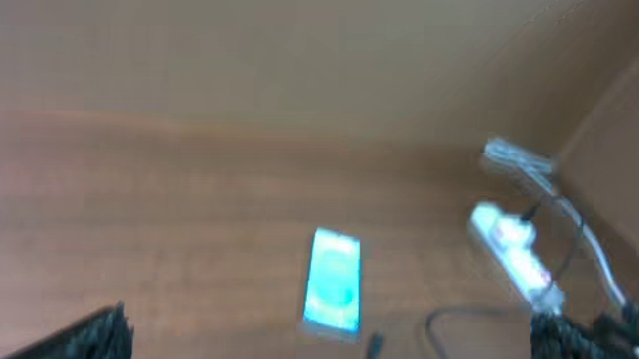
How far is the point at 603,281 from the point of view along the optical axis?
0.745 m

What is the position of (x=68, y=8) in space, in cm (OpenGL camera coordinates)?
(-32.3, 22.0, -56.7)

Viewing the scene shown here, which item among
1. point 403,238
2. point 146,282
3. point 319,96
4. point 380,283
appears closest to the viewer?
point 146,282

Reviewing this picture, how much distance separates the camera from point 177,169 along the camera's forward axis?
24.73 inches

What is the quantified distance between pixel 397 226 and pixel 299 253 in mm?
185

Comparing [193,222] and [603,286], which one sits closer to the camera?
[193,222]

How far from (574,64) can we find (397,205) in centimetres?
51.0

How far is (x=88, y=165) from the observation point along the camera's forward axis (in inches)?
22.96

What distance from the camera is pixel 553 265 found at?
2.411ft

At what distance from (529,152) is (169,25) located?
0.840 metres

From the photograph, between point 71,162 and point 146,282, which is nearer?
point 146,282

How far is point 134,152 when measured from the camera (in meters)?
0.631

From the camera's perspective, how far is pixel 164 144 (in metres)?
0.662

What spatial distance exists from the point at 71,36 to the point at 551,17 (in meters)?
0.794

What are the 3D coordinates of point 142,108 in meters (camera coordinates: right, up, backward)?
(-0.275, 0.111, -0.685)

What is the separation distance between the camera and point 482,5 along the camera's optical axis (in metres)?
0.724

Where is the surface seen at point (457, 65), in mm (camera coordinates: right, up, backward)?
(259, 213, -796)

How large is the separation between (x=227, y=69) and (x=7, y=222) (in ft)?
1.167

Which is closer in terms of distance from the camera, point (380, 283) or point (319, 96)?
point (380, 283)

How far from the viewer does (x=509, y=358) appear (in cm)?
54.9

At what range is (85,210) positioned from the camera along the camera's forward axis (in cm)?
52.5

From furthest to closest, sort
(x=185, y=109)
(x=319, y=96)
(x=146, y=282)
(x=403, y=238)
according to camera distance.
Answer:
1. (x=319, y=96)
2. (x=185, y=109)
3. (x=403, y=238)
4. (x=146, y=282)

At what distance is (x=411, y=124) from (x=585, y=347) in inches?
31.96
